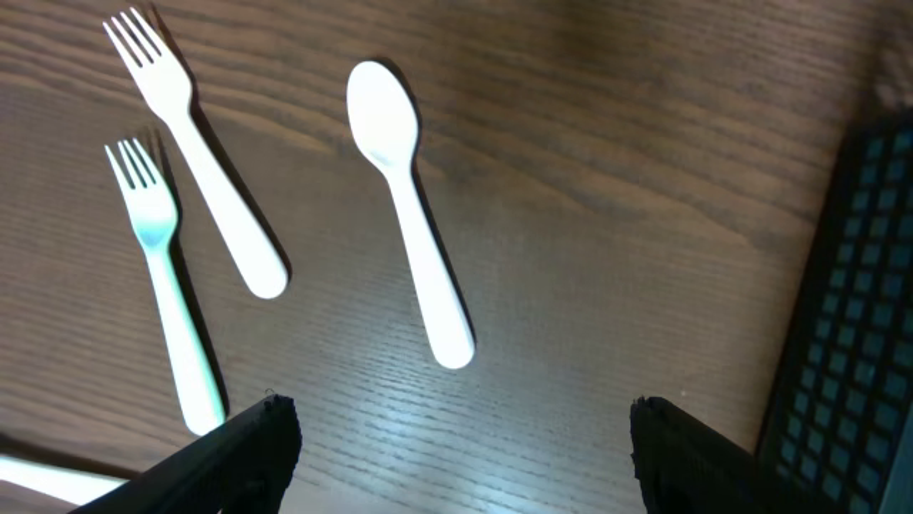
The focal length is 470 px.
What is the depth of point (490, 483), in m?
0.253
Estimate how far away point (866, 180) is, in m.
0.220
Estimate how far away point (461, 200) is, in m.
0.243
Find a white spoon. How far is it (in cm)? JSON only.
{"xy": [381, 112], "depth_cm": 23.2}
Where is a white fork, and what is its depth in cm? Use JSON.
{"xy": [157, 70], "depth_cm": 23.9}
